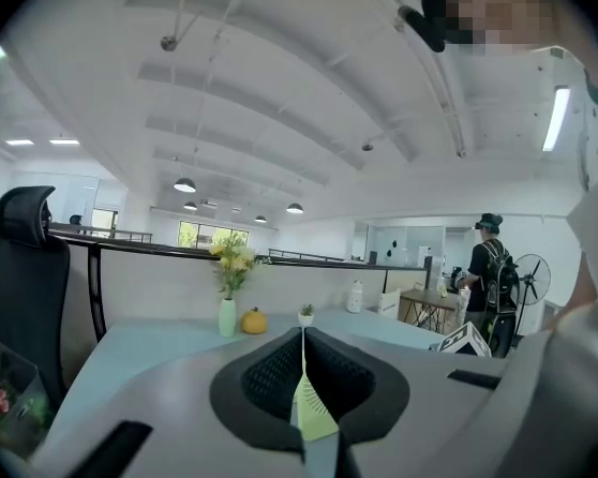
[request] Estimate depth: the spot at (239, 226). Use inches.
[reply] Roughly 213.8 inches from the viewpoint.
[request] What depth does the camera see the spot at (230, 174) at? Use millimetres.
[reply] About 4580 millimetres from the camera.
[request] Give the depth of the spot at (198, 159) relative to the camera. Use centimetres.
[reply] Somewhere near 396.4 centimetres.
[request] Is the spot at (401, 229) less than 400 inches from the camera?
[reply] yes
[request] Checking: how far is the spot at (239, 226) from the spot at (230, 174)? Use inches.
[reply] That's roughly 69.9 inches.
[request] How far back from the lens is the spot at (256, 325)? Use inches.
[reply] It's about 19.7 inches away.
